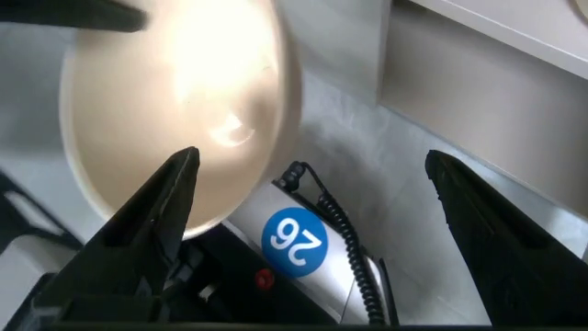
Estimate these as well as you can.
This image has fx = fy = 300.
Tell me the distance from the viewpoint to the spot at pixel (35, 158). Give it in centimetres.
57.0

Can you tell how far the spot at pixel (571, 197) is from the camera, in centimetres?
46.3

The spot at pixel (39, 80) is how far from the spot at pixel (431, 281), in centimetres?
80.0

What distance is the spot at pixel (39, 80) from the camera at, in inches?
19.7

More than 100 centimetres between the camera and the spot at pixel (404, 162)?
No.

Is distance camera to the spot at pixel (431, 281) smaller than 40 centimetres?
No.

